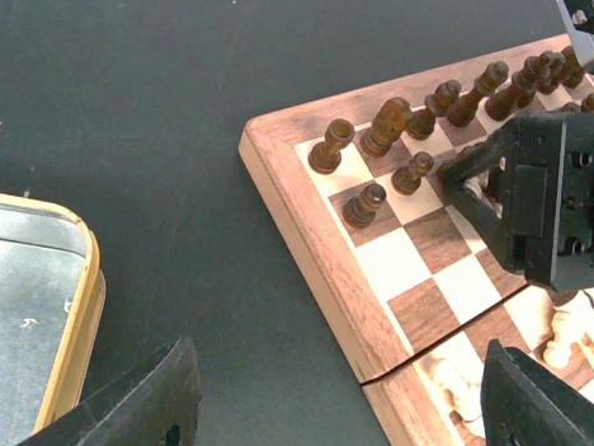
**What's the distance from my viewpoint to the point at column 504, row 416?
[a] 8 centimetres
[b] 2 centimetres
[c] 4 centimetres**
a

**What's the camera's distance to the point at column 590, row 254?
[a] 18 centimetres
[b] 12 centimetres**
a

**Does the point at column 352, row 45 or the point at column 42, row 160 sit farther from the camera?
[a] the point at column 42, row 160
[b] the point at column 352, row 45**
b

